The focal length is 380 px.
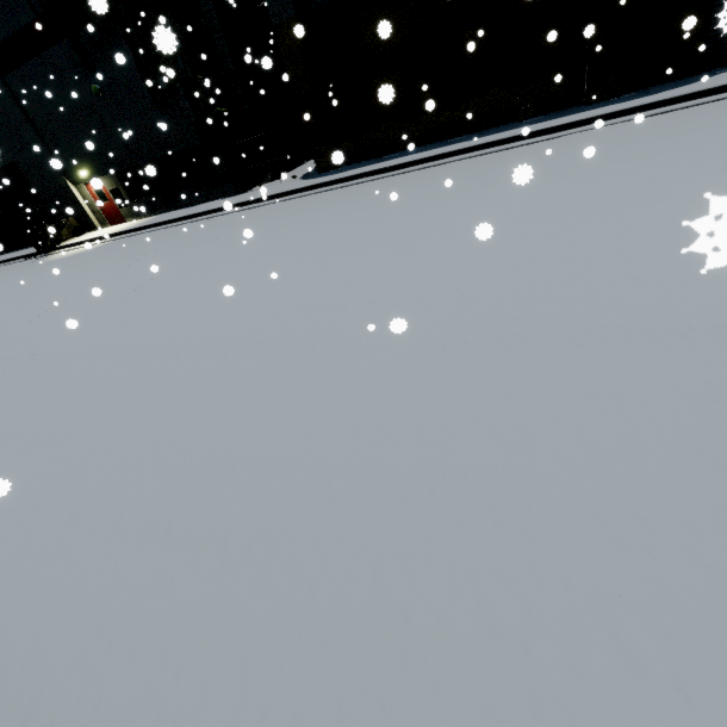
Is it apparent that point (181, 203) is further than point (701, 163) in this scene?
Yes

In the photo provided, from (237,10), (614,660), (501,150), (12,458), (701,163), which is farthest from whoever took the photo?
(237,10)

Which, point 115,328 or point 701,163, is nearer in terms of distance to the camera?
point 701,163

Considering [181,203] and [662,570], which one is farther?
[181,203]

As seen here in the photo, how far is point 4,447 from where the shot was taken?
5095mm

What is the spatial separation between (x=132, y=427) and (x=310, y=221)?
8.17 m

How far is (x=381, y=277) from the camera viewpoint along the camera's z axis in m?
6.33

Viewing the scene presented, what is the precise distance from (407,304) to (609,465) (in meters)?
3.27

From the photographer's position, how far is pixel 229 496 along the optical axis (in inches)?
131

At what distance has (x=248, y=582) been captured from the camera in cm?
263

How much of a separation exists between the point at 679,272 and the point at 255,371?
16.6 ft

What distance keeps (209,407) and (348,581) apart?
287 cm

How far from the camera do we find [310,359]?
485cm

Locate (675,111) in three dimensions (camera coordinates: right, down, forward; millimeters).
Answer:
(8000, -6466, 9979)

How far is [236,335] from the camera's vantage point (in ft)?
19.7

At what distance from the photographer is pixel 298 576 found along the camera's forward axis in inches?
101

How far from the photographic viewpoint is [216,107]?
16.2 m

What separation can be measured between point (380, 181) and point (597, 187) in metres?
7.56

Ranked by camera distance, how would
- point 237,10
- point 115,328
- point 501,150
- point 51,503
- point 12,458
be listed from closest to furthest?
point 51,503 < point 12,458 < point 115,328 < point 501,150 < point 237,10

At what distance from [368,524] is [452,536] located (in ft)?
1.96

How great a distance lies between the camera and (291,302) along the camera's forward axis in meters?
6.53

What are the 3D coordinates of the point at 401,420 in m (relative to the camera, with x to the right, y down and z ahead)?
(0.35, 0.53, 3.52)

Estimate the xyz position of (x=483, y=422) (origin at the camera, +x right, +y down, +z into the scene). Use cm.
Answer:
(102, 50, 325)
